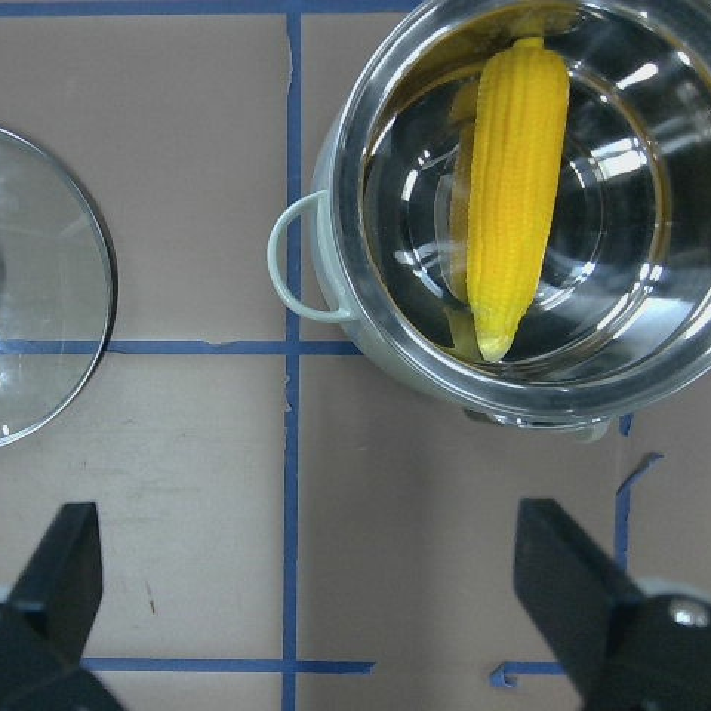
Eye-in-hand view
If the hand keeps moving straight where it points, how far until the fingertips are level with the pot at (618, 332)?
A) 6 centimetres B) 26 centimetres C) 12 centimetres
B) 26 centimetres
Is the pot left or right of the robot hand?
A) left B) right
B) right
